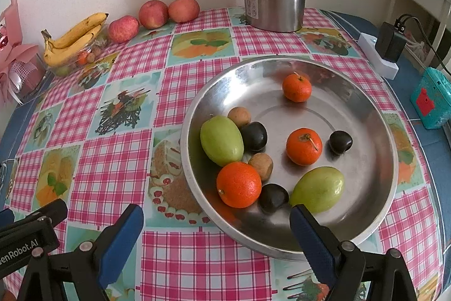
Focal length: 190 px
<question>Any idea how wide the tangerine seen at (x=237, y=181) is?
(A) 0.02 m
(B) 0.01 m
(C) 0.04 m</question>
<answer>C</answer>
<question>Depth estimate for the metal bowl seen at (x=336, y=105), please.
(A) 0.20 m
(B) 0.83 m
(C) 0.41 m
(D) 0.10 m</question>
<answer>A</answer>
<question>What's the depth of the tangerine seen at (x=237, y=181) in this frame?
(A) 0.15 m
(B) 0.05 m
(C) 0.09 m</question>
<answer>A</answer>
